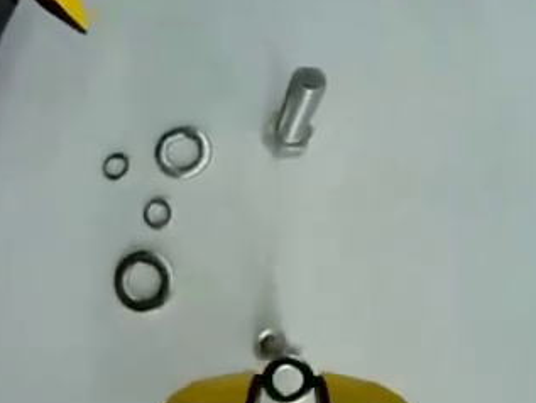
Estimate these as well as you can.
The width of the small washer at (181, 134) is 35 millimeters.
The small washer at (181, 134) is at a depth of 226 millimeters.
